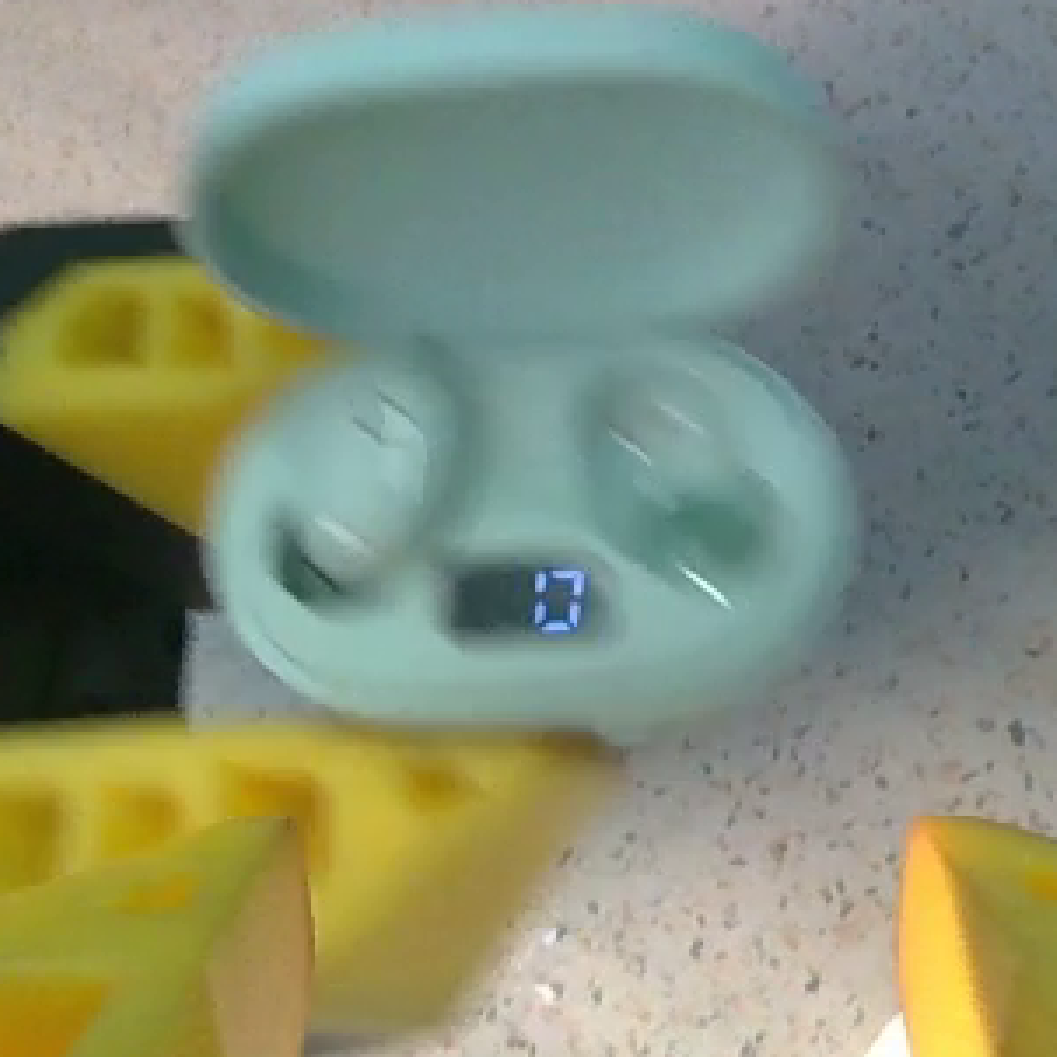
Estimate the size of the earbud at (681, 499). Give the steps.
True size ≈ 2.4 cm
Endpoints: (612, 375), (728, 583)
Apparent size = √((728 − 612)² + (583 − 375)²) = 238 px
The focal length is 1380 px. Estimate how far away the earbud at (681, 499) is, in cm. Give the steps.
Depth = focal length × true size ÷ apparent size = 1380 × 2.4 ÷ 238 = 13.9 cm
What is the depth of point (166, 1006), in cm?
6.7
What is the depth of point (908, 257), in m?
0.322
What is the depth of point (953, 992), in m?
0.081
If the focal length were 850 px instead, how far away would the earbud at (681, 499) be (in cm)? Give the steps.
Depth = focal length × true size ÷ apparent size = 850 × 2.4 ÷ 238 = 8.6 cm
